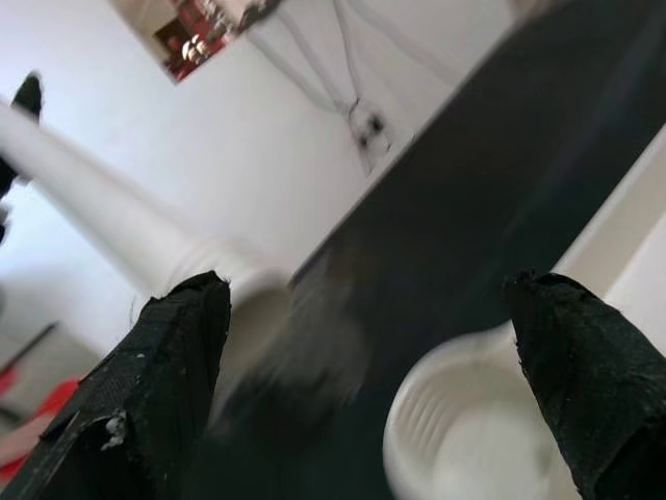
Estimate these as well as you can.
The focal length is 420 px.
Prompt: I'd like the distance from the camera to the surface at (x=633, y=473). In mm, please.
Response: ~64 millimeters.

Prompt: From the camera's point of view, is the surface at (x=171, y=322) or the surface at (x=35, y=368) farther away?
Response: The surface at (x=35, y=368).

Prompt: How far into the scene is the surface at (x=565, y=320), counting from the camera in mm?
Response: ~78 millimeters.

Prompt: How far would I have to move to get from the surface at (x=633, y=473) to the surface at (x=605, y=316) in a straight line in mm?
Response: ~26 millimeters.

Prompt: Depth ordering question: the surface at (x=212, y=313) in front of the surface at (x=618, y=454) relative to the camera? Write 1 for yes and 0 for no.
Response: 0

